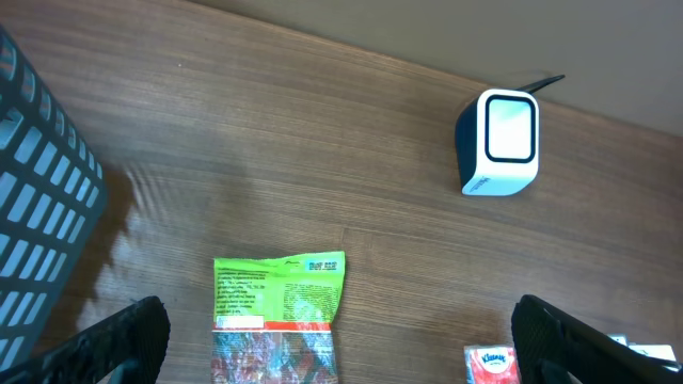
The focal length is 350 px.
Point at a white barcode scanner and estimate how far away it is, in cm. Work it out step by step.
Location: (496, 126)
Opposite edges: (458, 119), (538, 141)
Size in the image = √((538 - 458)² + (141 - 119)²) = 83 px
True size ≈ 10.4 cm
Depth = focal length · true size / size in the image = 350 · 10.4 / 83 = 43.9 cm
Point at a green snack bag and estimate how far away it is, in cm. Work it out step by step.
Location: (279, 293)
Opposite edges: (213, 317), (332, 317)
Size in the image = 332 - 213 = 119 px
True size ≈ 12.0 cm
Depth = focal length · true size / size in the image = 350 · 12.0 / 119 = 35.3 cm
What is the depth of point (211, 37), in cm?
48.6
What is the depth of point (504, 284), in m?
0.44
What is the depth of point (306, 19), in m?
0.50
